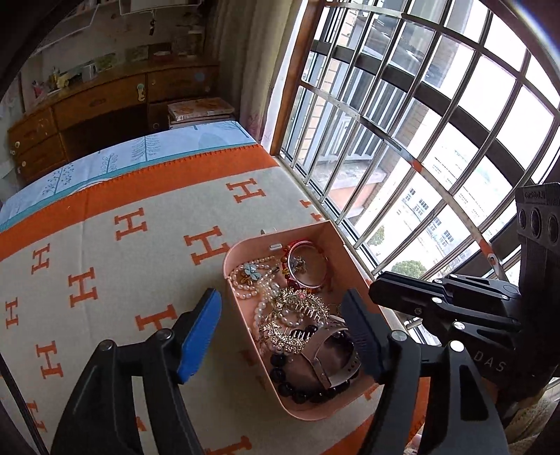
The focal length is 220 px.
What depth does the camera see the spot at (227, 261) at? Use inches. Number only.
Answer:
7.5
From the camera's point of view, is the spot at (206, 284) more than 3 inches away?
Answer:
yes
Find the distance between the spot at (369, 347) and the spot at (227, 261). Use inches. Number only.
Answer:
5.7
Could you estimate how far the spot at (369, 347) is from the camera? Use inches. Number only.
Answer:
2.9
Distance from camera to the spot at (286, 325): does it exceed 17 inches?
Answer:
no
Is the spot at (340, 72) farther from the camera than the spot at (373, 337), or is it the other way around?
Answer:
spot at (340, 72)
